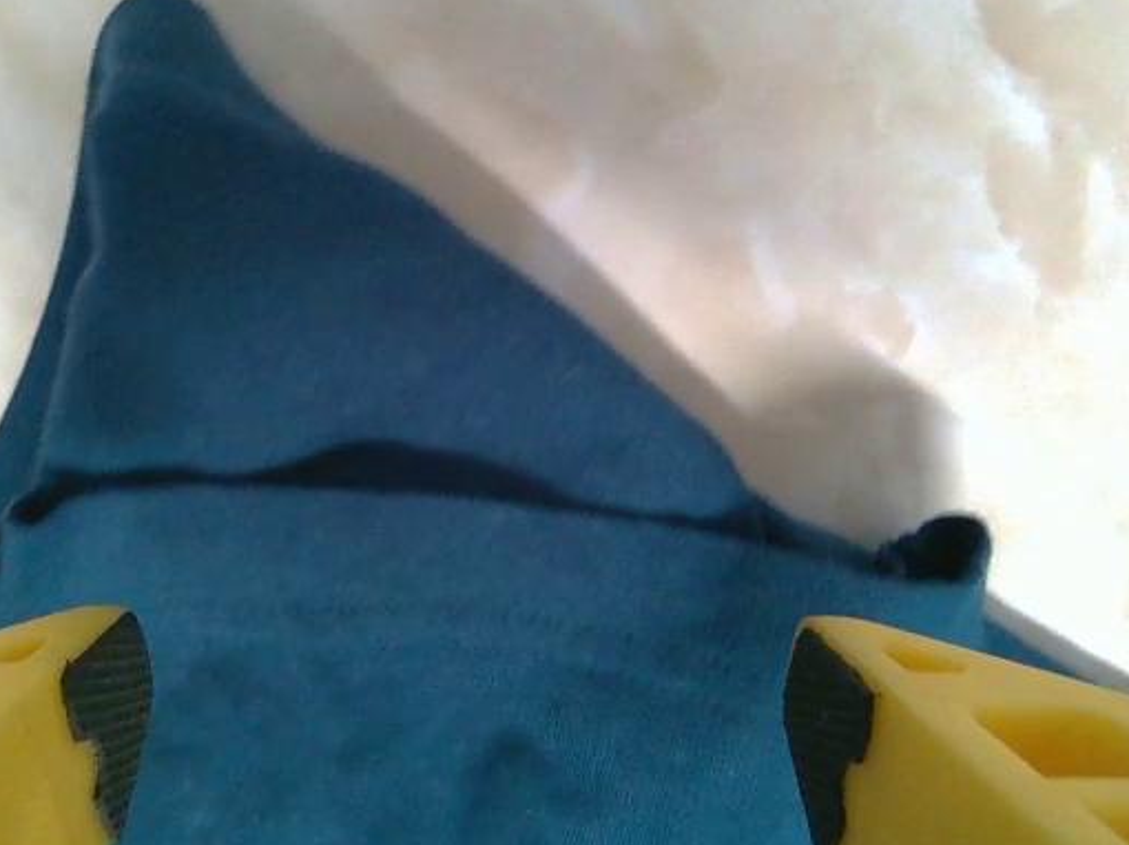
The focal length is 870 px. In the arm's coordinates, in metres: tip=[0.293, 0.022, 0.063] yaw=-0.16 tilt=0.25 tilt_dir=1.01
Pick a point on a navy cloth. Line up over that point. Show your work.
Navy cloth: pixel (465, 602)
Where the gripper would land: (441, 514)
Offset right in the image ~ 0.003 m
Offset up in the image ~ -0.014 m
Image right, in the arm's axes = (cos(yaw), sin(yaw)) = (cos(-0.16), sin(-0.16)) = (0.987, -0.159)
Image up, in the arm's axes = (-sin(yaw), cos(yaw)) = (0.159, 0.987)
Move = offset right * image right + offset up * image up = 0.003 * (0.987, -0.159) + (-0.014) * (0.159, 0.987) = (0.001, -0.014) m
New position = tip + move = (0.293, 0.022) + (0.001, -0.014) = (0.294, 0.008) m
Distance to move = sqrt(0.001**2 + (-0.014)**2) = 0.014 m
Lined up before the move (within 0.02 m)? 0.014 < 0.02, so yes
